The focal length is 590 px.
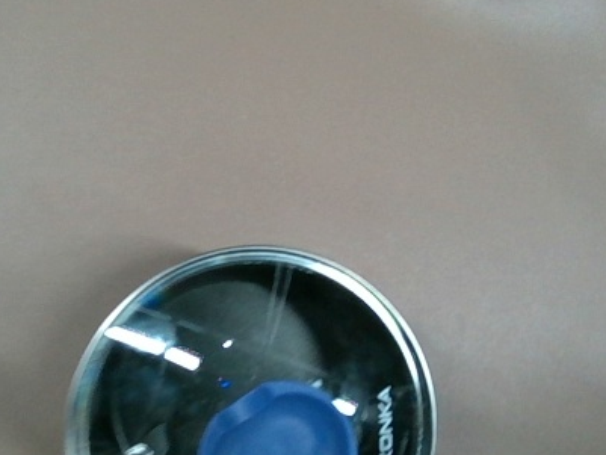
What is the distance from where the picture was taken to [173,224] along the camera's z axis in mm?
346

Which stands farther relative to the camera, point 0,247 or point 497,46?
point 497,46

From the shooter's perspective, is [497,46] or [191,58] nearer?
[191,58]

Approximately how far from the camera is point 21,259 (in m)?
0.325

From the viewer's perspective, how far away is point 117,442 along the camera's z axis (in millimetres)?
272

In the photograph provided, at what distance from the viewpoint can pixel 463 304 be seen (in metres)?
0.380

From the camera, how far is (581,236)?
403 millimetres

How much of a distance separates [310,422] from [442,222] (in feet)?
0.665

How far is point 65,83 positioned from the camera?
342mm

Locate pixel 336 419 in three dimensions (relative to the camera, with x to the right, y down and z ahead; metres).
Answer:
(0.012, 0.072, 0.214)

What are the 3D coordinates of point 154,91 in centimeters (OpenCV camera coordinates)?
(-8.9, -8.0, 35.3)

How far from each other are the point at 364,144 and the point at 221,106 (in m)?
0.092

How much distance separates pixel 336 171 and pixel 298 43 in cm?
8.3

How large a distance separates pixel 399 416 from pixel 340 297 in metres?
0.065

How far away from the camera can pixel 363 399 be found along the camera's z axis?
0.307 m

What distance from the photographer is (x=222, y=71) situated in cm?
36.3

